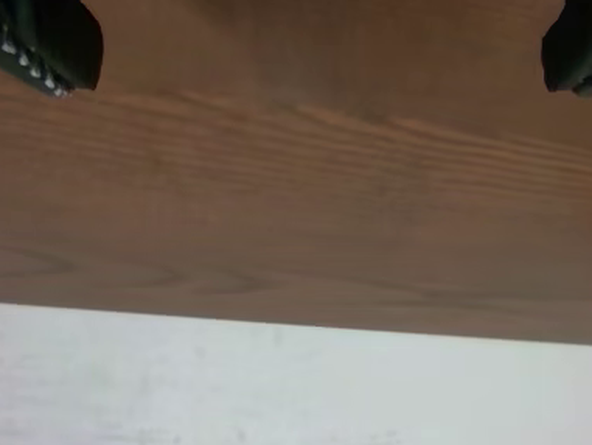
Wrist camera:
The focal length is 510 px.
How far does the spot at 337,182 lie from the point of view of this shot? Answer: 388 millimetres.
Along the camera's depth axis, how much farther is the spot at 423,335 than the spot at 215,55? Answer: 332 millimetres.
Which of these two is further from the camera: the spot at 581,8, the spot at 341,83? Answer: The spot at 341,83.
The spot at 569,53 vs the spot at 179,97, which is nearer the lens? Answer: The spot at 569,53.
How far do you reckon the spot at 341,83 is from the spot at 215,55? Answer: 76 millimetres.
